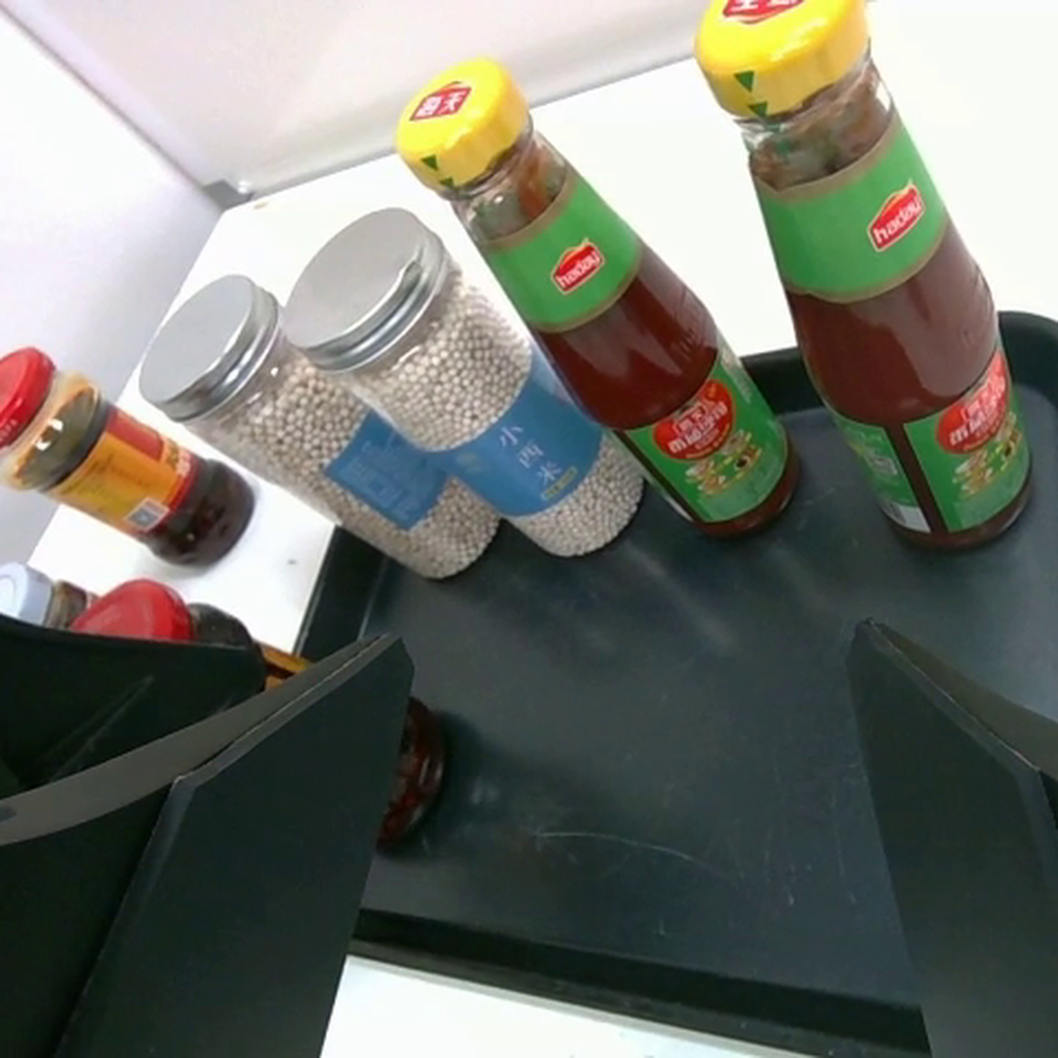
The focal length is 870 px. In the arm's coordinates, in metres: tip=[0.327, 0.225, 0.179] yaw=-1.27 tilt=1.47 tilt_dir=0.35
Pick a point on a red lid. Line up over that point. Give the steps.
Red lid: at (3, 402)
Spot straight below the gripper: (883, 849)
Error right in the picture ≈ -0.351 m
Error up in the picture ≈ 0.220 m
Picture right, in the arm's axes = (cos(yaw), sin(yaw)) = (cos(-1.27), sin(-1.27)) = (0.296, -0.955)
Picture up, in the arm's axes = (-sin(yaw), cos(yaw)) = (0.955, 0.296)
Move = error right · picture right + error up · picture up = -0.351 · (0.296, -0.955) + 0.220 · (0.955, 0.296) = (0.106, 0.400) m
New position = tip + move = (0.327, 0.225) + (0.106, 0.400) = (0.433, 0.625) m
Distance to move = √(0.106² + 0.400²) = 0.414 m
Lined up already (within 0.02 m)? 0.414 ≥ 0.02, so no
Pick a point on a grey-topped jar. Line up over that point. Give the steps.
Grey-topped jar: at (223, 373)
Spot straight below the gripper: (883, 849)
Error right in the picture ≈ -0.161 m
Error up in the picture ≈ 0.145 m
Picture right, in the arm's axes = (cos(yaw), sin(yaw)) = (cos(-1.27), sin(-1.27)) = (0.296, -0.955)
Picture up, in the arm's axes = (-sin(yaw), cos(yaw)) = (0.955, 0.296)
Move = error right · picture right + error up · picture up = -0.161 · (0.296, -0.955) + 0.145 · (0.955, 0.296) = (0.091, 0.197) m
New position = tip + move = (0.327, 0.225) + (0.091, 0.197) = (0.418, 0.422) m
Distance to move = √(0.091² + 0.197²) = 0.217 m
Lined up already (within 0.02 m)? 0.217 ≥ 0.02, so no
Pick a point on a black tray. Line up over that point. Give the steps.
Black tray: at (649, 838)
Spot straight below the gripper: (883, 849)
Error right in the picture ≈ -0.080 m
Error up in the picture ≈ 0.014 m
Picture right, in the arm's axes = (cos(yaw), sin(yaw)) = (cos(-1.27), sin(-1.27)) = (0.296, -0.955)
Picture up, in the arm's axes = (-sin(yaw), cos(yaw)) = (0.955, 0.296)
Move = error right · picture right + error up · picture up = -0.080 · (0.296, -0.955) + 0.014 · (0.955, 0.296) = (-0.010, 0.081) m
New position = tip + move = (0.327, 0.225) + (-0.010, 0.081) = (0.317, 0.306) m
Distance to move = √((-0.010)² + 0.081²) = 0.082 m
Lined up already (within 0.02 m)? 0.082 ≥ 0.02, so no
